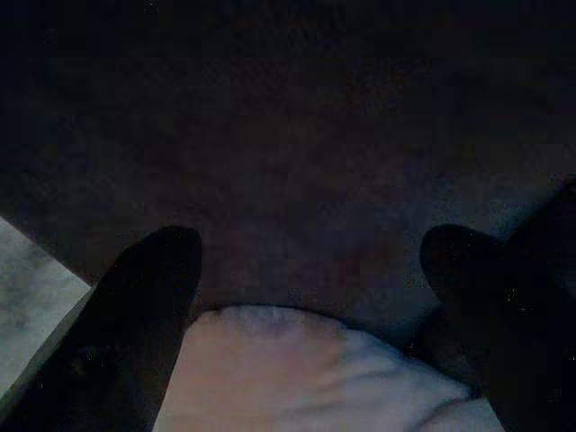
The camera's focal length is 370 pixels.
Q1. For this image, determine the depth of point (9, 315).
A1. 0.486 m

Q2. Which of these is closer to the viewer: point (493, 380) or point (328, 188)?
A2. Point (493, 380)

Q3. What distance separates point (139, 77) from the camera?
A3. 0.105 m

